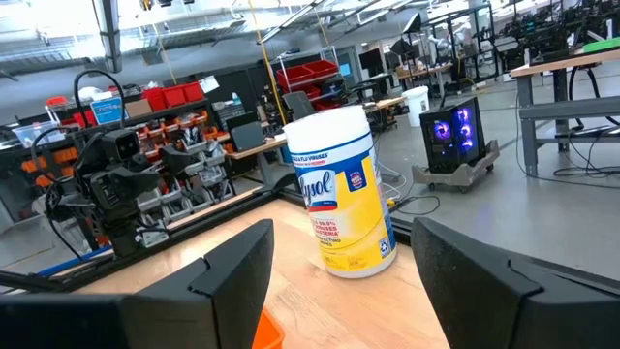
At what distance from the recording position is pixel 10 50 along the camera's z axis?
13.182 feet

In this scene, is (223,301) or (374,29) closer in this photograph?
(223,301)

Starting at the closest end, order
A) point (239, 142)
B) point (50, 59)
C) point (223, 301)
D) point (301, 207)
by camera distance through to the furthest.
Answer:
point (223, 301)
point (301, 207)
point (239, 142)
point (50, 59)

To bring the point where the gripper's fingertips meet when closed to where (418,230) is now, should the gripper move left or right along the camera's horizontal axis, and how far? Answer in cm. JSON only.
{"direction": "right", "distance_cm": 2.4}

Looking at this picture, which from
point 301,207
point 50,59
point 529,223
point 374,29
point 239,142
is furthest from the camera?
point 374,29

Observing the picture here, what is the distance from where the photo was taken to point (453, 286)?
0.079m

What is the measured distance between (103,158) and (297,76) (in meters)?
3.503

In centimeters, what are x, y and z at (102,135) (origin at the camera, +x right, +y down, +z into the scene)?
(-38.3, -7.4, 56.7)

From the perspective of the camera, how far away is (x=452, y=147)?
2393mm

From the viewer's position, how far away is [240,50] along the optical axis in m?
5.103

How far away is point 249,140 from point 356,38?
378.4 cm

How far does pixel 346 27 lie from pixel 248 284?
5.718 m

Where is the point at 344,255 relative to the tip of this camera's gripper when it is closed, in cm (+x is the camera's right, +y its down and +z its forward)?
(3.1, 8.3, 29.1)

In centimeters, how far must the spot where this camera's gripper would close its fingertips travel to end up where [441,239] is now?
3.4

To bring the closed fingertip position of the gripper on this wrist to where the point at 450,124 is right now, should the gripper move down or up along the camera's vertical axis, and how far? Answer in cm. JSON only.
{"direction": "up", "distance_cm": 40.2}

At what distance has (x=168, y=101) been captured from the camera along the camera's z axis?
2.369m

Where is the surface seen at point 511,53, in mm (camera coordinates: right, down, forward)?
(2709, -1652, 4203)

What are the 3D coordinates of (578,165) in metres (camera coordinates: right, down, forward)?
(1.944, -0.077, 2.259)

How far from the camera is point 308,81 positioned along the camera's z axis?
12.607ft

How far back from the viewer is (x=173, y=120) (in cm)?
242.0

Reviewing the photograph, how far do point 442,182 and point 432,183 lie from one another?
229 mm

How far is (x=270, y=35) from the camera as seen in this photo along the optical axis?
4.927 m

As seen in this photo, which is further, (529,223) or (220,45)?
(220,45)

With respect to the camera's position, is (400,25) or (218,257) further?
(400,25)

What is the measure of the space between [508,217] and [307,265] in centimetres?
187.7

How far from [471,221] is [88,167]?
202.9cm

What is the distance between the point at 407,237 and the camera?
18.05 inches
